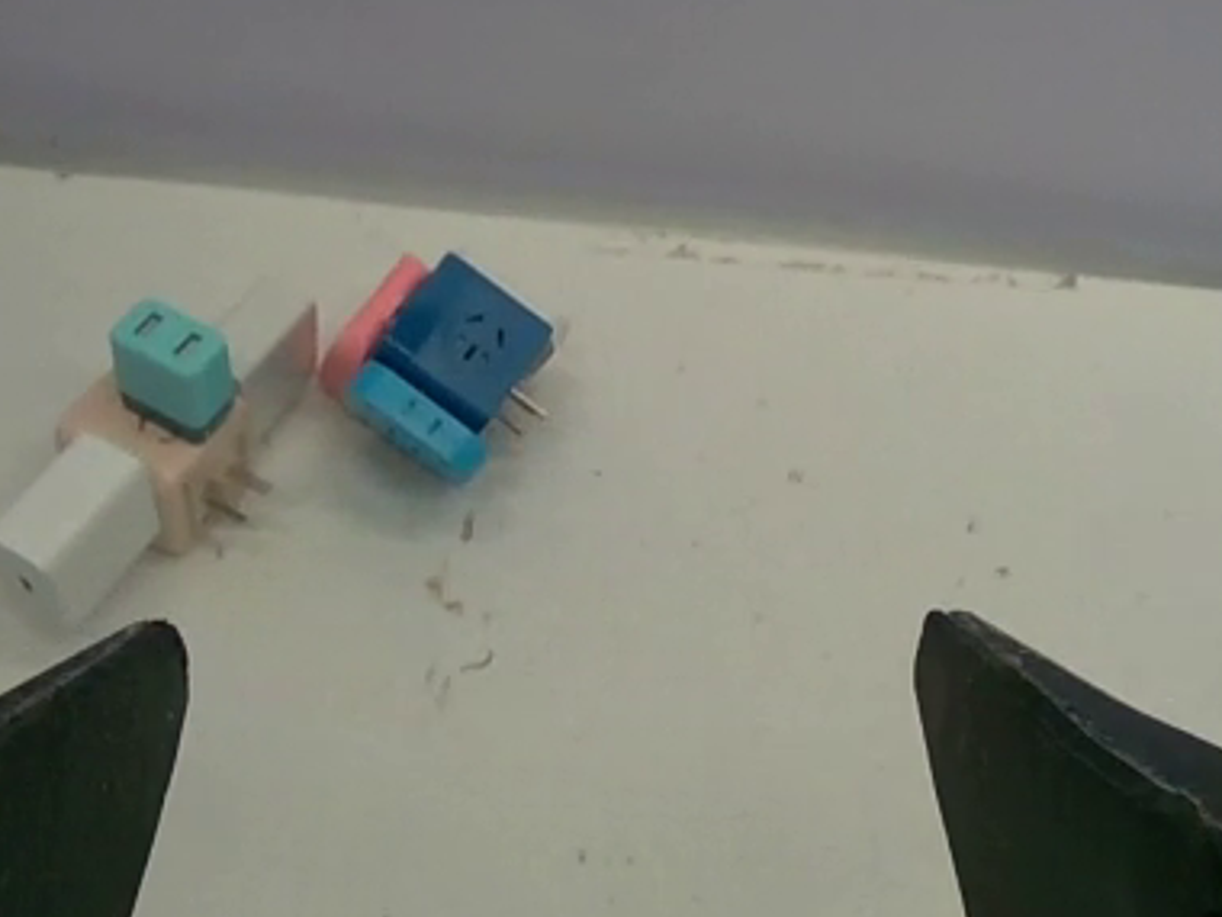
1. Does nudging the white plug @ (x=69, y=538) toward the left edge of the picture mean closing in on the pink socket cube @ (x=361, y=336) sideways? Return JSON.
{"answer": "no"}
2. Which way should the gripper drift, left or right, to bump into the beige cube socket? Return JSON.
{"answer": "left"}
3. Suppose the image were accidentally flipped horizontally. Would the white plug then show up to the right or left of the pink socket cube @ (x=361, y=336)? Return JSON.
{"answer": "right"}
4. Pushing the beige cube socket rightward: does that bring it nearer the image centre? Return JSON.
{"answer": "yes"}
